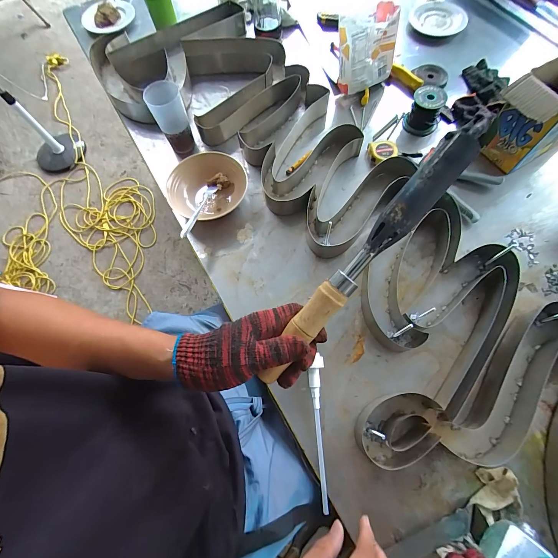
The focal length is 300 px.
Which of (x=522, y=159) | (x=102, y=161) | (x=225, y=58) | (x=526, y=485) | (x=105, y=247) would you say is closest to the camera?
(x=526, y=485)

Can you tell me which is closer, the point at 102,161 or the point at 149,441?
the point at 149,441

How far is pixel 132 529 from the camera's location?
24.6 cm

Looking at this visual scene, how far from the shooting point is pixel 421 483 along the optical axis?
17.90 inches

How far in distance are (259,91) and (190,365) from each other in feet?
2.30

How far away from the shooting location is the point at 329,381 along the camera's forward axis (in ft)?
1.69

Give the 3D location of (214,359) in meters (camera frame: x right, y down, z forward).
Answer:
(-0.061, 0.075, 0.279)

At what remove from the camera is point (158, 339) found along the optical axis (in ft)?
1.01

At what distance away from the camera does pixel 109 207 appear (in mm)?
1571

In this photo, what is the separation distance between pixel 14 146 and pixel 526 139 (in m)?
2.36

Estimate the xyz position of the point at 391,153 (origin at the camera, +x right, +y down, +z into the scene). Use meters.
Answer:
(0.253, -0.282, 0.667)

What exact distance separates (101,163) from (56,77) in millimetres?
812

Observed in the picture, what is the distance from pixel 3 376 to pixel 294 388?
39.4 centimetres

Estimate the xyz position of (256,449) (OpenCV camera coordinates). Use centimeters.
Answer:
(-3.4, 25.9, 45.0)

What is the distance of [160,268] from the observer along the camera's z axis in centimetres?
143.7

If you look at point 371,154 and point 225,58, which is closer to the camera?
point 371,154

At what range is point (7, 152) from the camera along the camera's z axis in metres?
1.68

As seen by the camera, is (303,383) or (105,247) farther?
(105,247)

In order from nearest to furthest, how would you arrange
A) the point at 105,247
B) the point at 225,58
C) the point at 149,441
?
the point at 149,441
the point at 225,58
the point at 105,247

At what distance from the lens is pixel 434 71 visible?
0.76 metres

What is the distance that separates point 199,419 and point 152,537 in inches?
5.82

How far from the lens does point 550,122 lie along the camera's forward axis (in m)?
0.53

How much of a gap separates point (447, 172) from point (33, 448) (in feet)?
1.30
